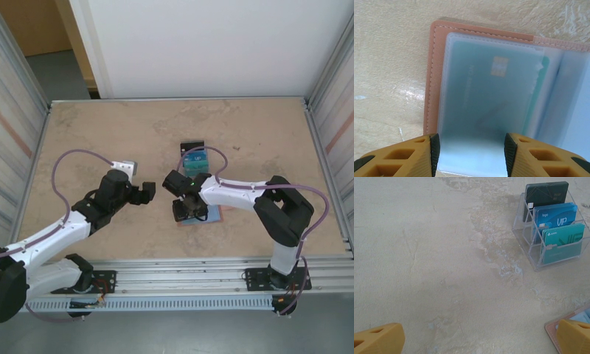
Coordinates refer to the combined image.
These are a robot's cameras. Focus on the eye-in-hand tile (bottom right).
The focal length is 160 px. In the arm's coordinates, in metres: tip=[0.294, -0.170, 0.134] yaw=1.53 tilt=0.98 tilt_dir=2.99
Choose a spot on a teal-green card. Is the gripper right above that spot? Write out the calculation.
Teal-green card: pixel (562, 236)
Spot straight below the gripper: (461, 343)
Offset right in the image ≈ 0.154 m
Offset up in the image ≈ 0.161 m
Image right, in the arm's axes = (cos(yaw), sin(yaw)) = (cos(1.53), sin(1.53)) = (0.041, 0.999)
Image up, in the arm's axes = (-sin(yaw), cos(yaw)) = (-0.999, 0.041)
Move = offset right · image right + offset up · image up = 0.154 · (0.041, 0.999) + 0.161 · (-0.999, 0.041) = (-0.155, 0.160) m
New position = tip + move = (0.294, -0.170) + (-0.155, 0.160) = (0.139, -0.010) m
Length of the move = √((-0.155)² + 0.160²) = 0.223 m
Lined up (within 0.02 m)? 0.223 ≥ 0.02, so no
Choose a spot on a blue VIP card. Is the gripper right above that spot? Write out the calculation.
Blue VIP card: pixel (556, 214)
Spot straight below the gripper: (461, 343)
Offset right in the image ≈ 0.142 m
Offset up in the image ≈ 0.195 m
Image right, in the arm's axes = (cos(yaw), sin(yaw)) = (cos(1.53), sin(1.53)) = (0.041, 0.999)
Image up, in the arm's axes = (-sin(yaw), cos(yaw)) = (-0.999, 0.041)
Move = offset right · image right + offset up · image up = 0.142 · (0.041, 0.999) + 0.195 · (-0.999, 0.041) = (-0.189, 0.150) m
New position = tip + move = (0.294, -0.170) + (-0.189, 0.150) = (0.105, -0.020) m
Length of the move = √((-0.189)² + 0.150²) = 0.241 m
Lined up (within 0.02 m)? 0.241 ≥ 0.02, so no
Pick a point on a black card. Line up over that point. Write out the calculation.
Black card: pixel (546, 195)
Spot straight below the gripper: (461, 343)
Offset right in the image ≈ 0.123 m
Offset up in the image ≈ 0.224 m
Image right, in the arm's axes = (cos(yaw), sin(yaw)) = (cos(1.53), sin(1.53)) = (0.041, 0.999)
Image up, in the arm's axes = (-sin(yaw), cos(yaw)) = (-0.999, 0.041)
Move = offset right · image right + offset up · image up = 0.123 · (0.041, 0.999) + 0.224 · (-0.999, 0.041) = (-0.219, 0.132) m
New position = tip + move = (0.294, -0.170) + (-0.219, 0.132) = (0.075, -0.038) m
Length of the move = √((-0.219)² + 0.132²) = 0.256 m
Lined up to begin with (within 0.02 m)? 0.256 ≥ 0.02, so no
